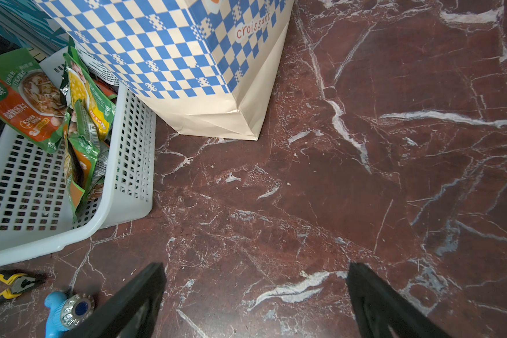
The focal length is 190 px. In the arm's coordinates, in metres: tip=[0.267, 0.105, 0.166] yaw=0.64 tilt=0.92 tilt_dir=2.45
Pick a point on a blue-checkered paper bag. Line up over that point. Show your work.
Blue-checkered paper bag: pixel (191, 47)
Going straight down, the gripper lands at: (294, 263)
Offset right in the picture ≈ -0.057 m
Offset up in the picture ≈ 0.162 m
Picture right, in the arm's axes = (cos(yaw), sin(yaw)) = (cos(0.64), sin(0.64)) = (0.802, 0.597)
Picture up, in the arm's axes = (-sin(yaw), cos(yaw)) = (-0.597, 0.802)
Move = offset right × picture right + offset up × picture up = -0.057 × (0.802, 0.597) + 0.162 × (-0.597, 0.802) = (-0.142, 0.096) m
New position = tip + move = (0.267, 0.105) + (-0.142, 0.096) = (0.125, 0.201) m
Length of the move = √((-0.142)² + 0.096²) = 0.171 m
Lined up before the move (within 0.02 m)? 0.171 ≥ 0.02, so no
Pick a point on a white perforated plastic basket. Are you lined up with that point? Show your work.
White perforated plastic basket: pixel (29, 227)
Going straight down, the gripper lands at: (294, 263)
Offset right in the picture ≈ -0.429 m
Offset up in the picture ≈ 0.045 m
Picture right, in the arm's axes = (cos(yaw), sin(yaw)) = (cos(0.64), sin(0.64)) = (0.802, 0.597)
Picture up, in the arm's axes = (-sin(yaw), cos(yaw)) = (-0.597, 0.802)
Move = offset right × picture right + offset up × picture up = -0.429 × (0.802, 0.597) + 0.045 × (-0.597, 0.802) = (-0.371, -0.220) m
New position = tip + move = (0.267, 0.105) + (-0.371, -0.220) = (-0.104, -0.115) m
Length of the move = √((-0.371)² + (-0.220)²) = 0.431 m
Lined up (within 0.02 m)? 0.431 ≥ 0.02, so no
